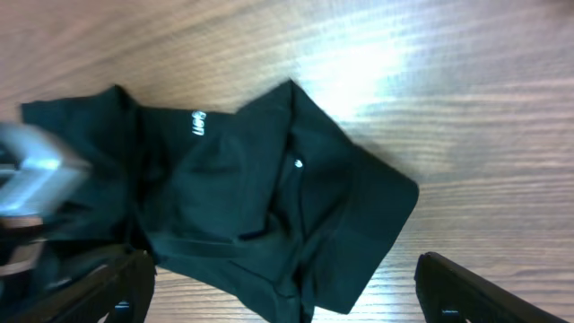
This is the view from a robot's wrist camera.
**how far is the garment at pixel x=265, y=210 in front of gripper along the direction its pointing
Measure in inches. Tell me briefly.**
Around 6.1 inches to go.

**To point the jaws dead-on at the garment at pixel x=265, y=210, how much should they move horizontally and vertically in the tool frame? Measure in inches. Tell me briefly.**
You'd move 0.7 inches to the left and 3.3 inches down.

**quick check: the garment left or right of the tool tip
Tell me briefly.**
Left for the garment.

